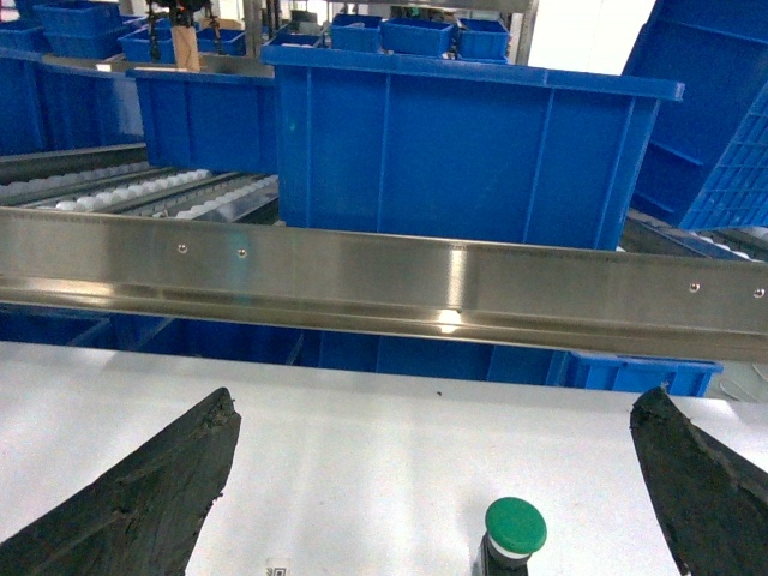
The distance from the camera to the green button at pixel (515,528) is 0.292 meters.
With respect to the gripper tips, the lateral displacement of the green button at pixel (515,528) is 0.063 meters right.
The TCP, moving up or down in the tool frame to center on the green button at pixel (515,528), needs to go 0.198 meters down.
